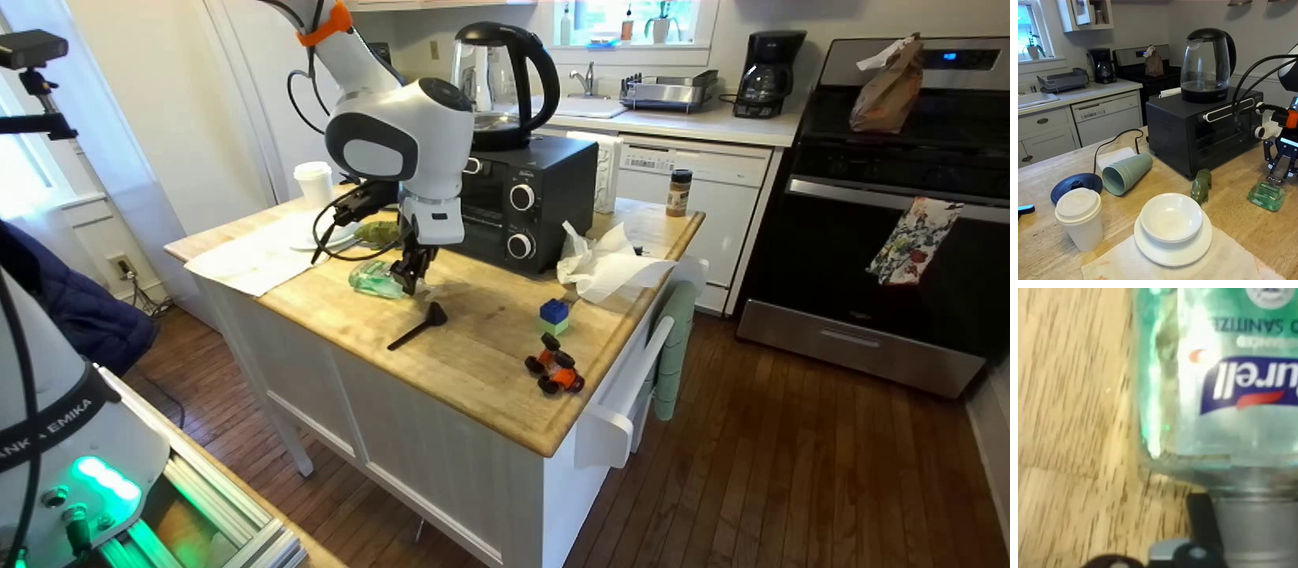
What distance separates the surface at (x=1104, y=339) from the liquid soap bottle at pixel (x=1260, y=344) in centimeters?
6
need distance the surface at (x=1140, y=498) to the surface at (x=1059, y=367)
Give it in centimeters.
5
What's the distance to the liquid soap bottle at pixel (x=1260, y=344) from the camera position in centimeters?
14
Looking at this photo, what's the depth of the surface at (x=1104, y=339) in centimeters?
18
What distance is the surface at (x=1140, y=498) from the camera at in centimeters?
18
